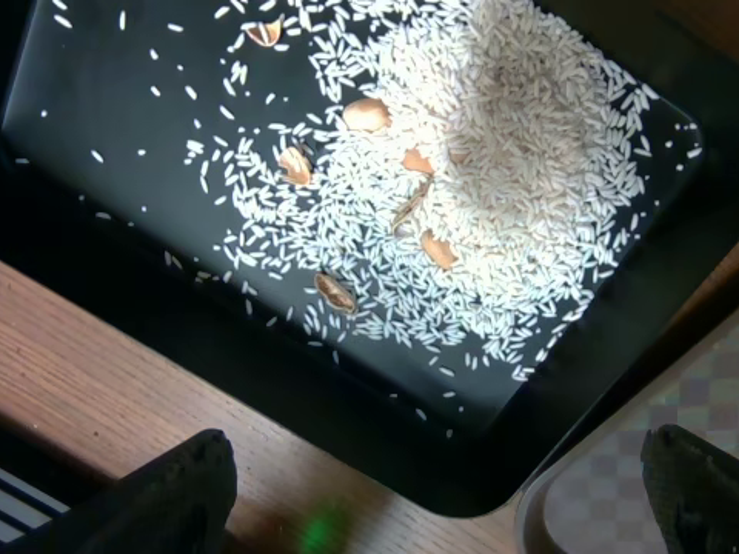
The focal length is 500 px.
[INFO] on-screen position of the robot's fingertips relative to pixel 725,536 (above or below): above
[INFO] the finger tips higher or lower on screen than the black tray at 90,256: lower
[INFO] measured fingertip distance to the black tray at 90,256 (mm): 184
